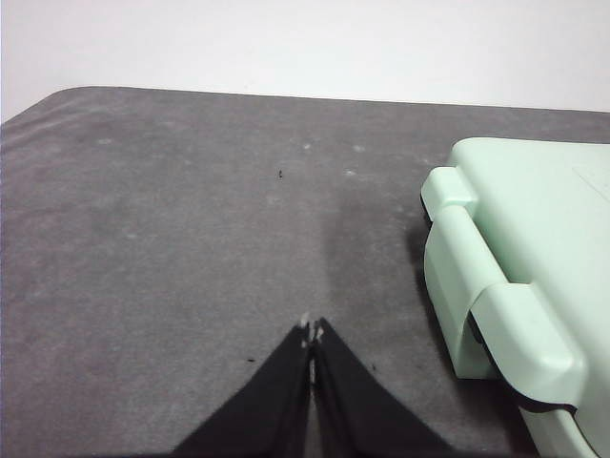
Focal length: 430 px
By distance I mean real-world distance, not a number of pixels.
how far is it the spot at pixel x=393, y=59 to the spot at pixel x=4, y=317
59.1 centimetres.
I want to know how far the spot at pixel x=4, y=317 is from the camera.
27.2 centimetres.
What distance is there between the spot at pixel x=255, y=271 and the spot at pixel x=378, y=355?
11.1 centimetres.
Tell me the distance between the camera and the spot at pixel x=587, y=56.
66.4 centimetres.
how much further back is the spot at pixel x=393, y=59 compared to the spot at pixel x=141, y=427
44.4 centimetres.
Please give distance of the spot at pixel x=141, y=427 from the spot at pixel x=371, y=130.
45.8 centimetres.
